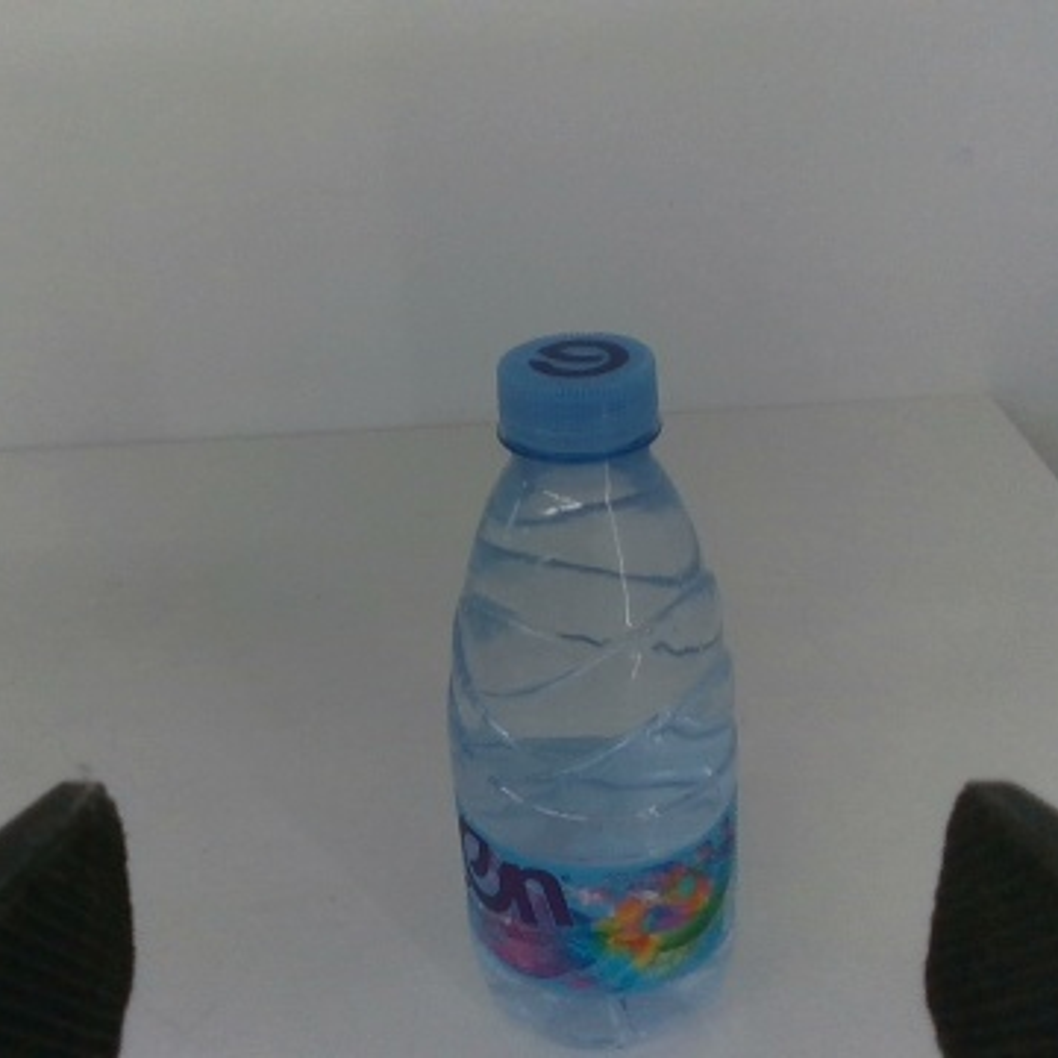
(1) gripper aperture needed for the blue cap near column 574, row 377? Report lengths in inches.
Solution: 1.1 inches
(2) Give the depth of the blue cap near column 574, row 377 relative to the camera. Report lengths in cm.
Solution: 24.8 centimetres
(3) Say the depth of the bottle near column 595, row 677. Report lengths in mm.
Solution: 266 millimetres
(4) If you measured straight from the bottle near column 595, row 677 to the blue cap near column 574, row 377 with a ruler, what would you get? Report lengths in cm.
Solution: 6.1 centimetres
